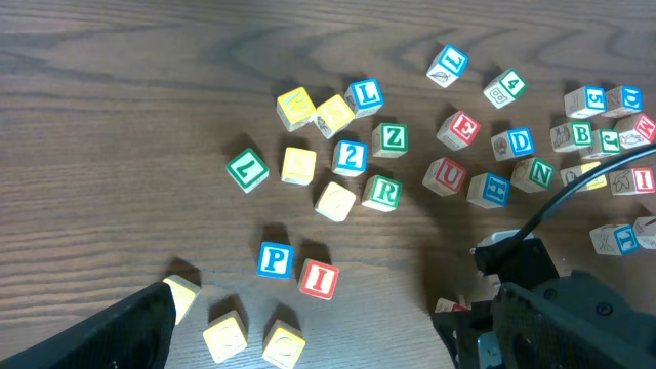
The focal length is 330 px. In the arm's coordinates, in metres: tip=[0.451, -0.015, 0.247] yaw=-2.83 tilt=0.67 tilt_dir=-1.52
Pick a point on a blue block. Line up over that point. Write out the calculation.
Blue block: pixel (277, 252)
Spot straight below the gripper: (279, 265)
Error right in the picture ≈ -0.002 m
Error up in the picture ≈ 0.011 m
Picture right, in the arm's axes = (cos(yaw), sin(yaw)) = (cos(-2.83), sin(-2.83)) = (-0.952, -0.307)
Picture up, in the arm's axes = (-sin(yaw), cos(yaw)) = (0.307, -0.952)
Move = error right · picture right + error up · picture up = -0.002 · (-0.952, -0.307) + 0.011 · (0.307, -0.952) = (0.005, -0.010) m
New position = tip + move = (0.451, -0.015) + (0.005, -0.010) = (0.456, -0.025) m
Distance to move = √(0.005² + (-0.010)²) = 0.011 m
Lined up before moving (within 0.02 m)? 0.011 < 0.02, so yes
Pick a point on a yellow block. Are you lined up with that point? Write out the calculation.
Yellow block: pixel (223, 336)
Spot straight below the gripper: (279, 265)
Error right in the picture ≈ -0.045 m
Error up in the picture ≈ -0.062 m
Picture right, in the arm's axes = (cos(yaw), sin(yaw)) = (cos(-2.83), sin(-2.83)) = (-0.952, -0.307)
Picture up, in the arm's axes = (-sin(yaw), cos(yaw)) = (0.307, -0.952)
Move = error right · picture right + error up · picture up = -0.045 · (-0.952, -0.307) + (-0.062) · (0.307, -0.952) = (0.024, 0.073) m
New position = tip + move = (0.451, -0.015) + (0.024, 0.073) = (0.475, 0.058) m
Distance to move = √(0.024² + 0.073²) = 0.077 m
Lined up (within 0.02 m)? 0.077 ≥ 0.02, so no
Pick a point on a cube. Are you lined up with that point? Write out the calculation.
Cube: pixel (458, 129)
Spot straight below the gripper: (279, 265)
Error right in the picture ≈ 0.191 m
Error up in the picture ≈ 0.146 m
Picture right, in the arm's axes = (cos(yaw), sin(yaw)) = (cos(-2.83), sin(-2.83)) = (-0.952, -0.307)
Picture up, in the arm's axes = (-sin(yaw), cos(yaw)) = (0.307, -0.952)
Move = error right · picture right + error up · picture up = 0.191 · (-0.952, -0.307) + 0.146 · (0.307, -0.952) = (-0.137, -0.198) m
New position = tip + move = (0.451, -0.015) + (-0.137, -0.198) = (0.314, -0.213) m
Distance to move = √((-0.137)² + (-0.198)²) = 0.241 m
Lined up (within 0.02 m)? 0.241 ≥ 0.02, so no
